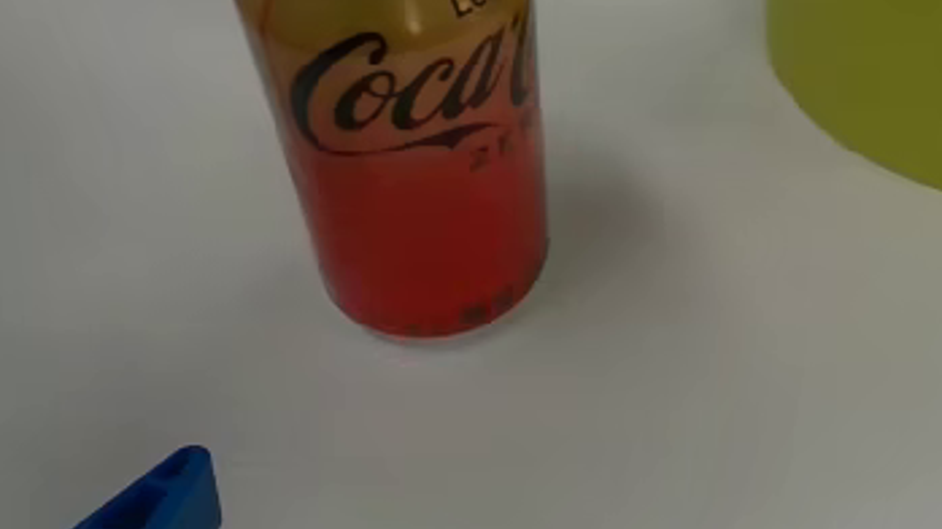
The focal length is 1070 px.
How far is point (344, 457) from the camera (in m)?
0.268
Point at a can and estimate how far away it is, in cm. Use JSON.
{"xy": [390, 22], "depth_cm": 21.0}
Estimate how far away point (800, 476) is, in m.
0.267
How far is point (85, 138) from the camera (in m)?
0.344
